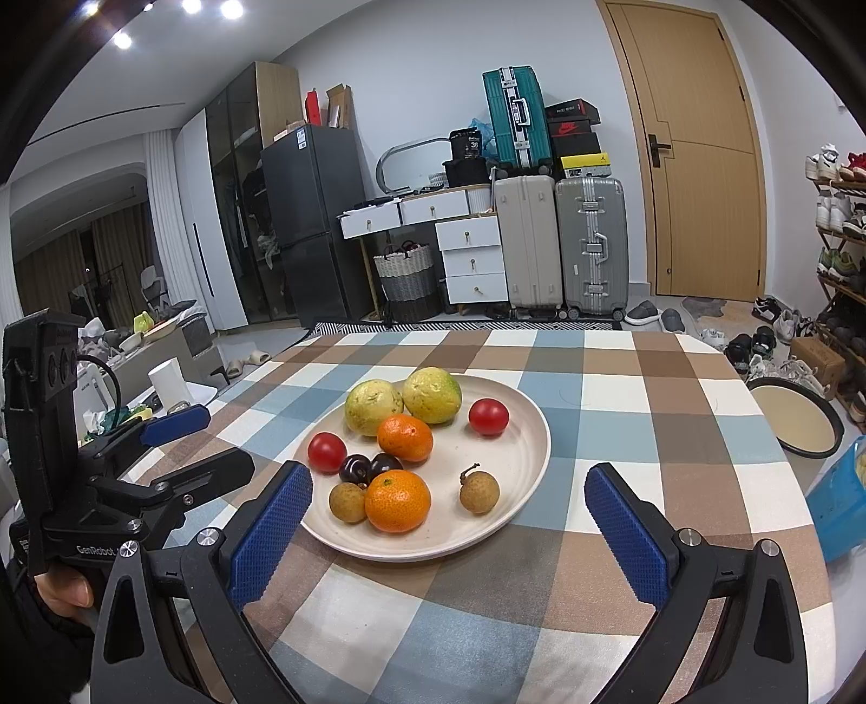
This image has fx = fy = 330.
If the smaller red tomato at x=488, y=416 tows the small brown round fruit at x=347, y=497 behind it, which way is the pair heading in the image, left or right? Answer: right
To correct an aim that landed on the smaller red tomato at x=488, y=416 when the small brown round fruit at x=347, y=497 was the target, which way in the image should it move, right or left? Answer: left
